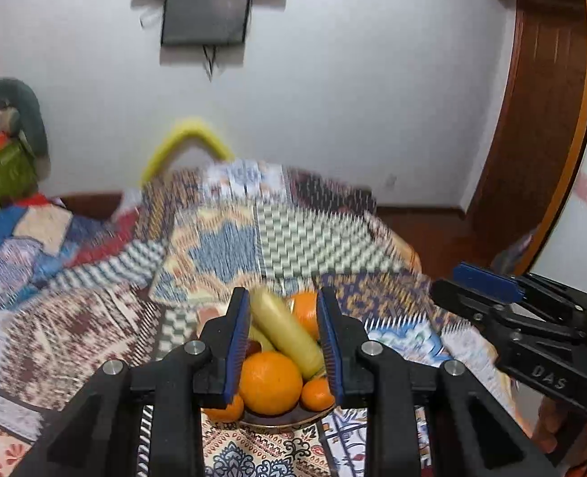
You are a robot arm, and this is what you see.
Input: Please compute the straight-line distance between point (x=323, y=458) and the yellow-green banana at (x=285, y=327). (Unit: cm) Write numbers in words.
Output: Fourteen centimetres
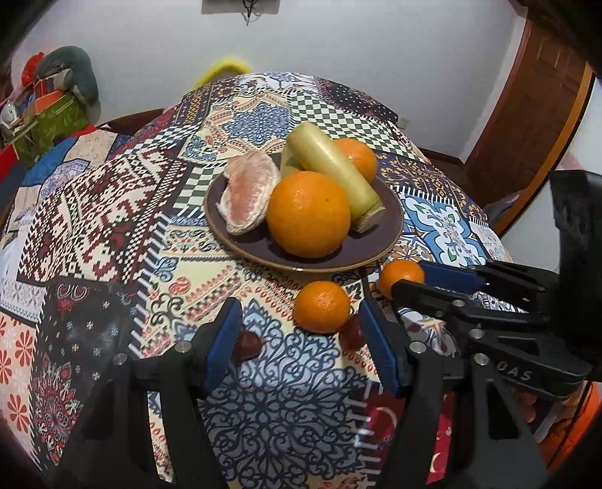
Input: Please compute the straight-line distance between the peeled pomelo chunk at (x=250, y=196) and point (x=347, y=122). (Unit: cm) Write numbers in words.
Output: Thirty-three centimetres
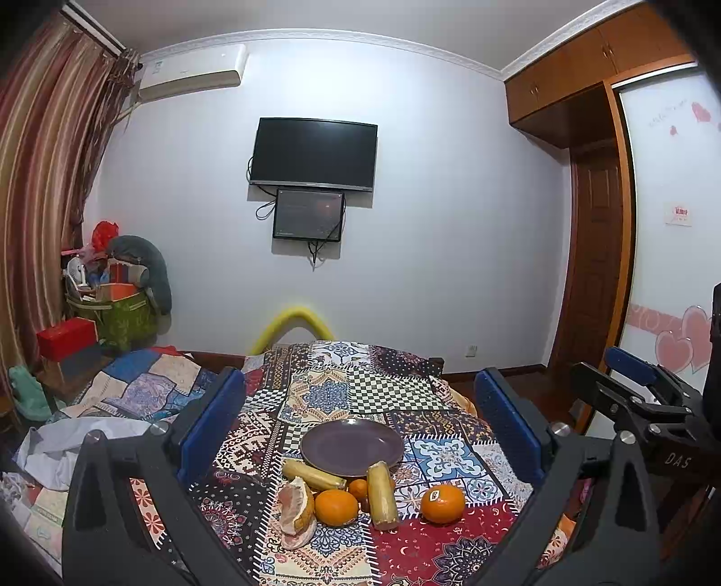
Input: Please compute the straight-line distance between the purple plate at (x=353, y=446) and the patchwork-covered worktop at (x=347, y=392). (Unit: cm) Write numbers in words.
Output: Twenty-two centimetres
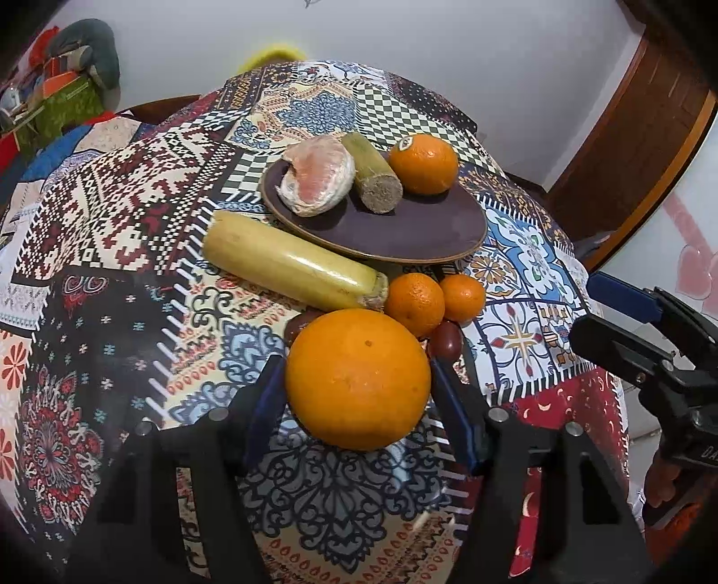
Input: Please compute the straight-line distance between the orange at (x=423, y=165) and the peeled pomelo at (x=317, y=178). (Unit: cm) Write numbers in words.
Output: Ten centimetres
